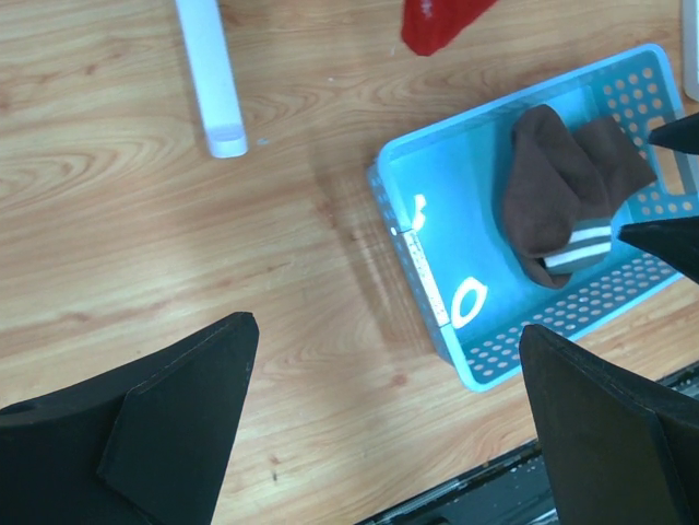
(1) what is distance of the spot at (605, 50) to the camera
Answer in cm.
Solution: 48.3 cm
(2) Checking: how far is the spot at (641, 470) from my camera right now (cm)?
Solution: 7.2 cm
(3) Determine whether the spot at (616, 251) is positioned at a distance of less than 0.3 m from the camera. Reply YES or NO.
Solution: NO
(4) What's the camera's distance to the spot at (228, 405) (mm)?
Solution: 128 mm
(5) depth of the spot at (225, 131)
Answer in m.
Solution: 0.375 m
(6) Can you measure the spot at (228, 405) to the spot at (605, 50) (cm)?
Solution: 53.9 cm
